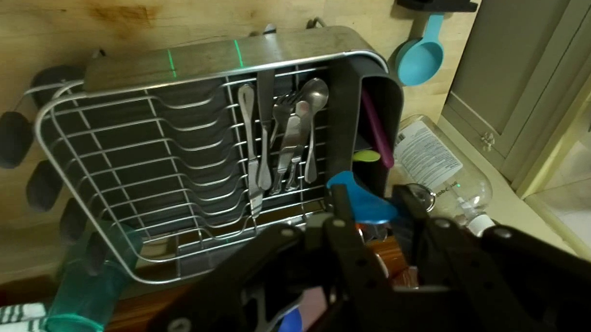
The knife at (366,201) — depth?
~16.4 centimetres.

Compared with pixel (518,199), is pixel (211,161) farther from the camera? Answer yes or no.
No.

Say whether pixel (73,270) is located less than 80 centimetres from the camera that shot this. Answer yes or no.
Yes.

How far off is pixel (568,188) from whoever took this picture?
~94.1 centimetres.

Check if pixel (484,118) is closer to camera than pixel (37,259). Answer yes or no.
No.

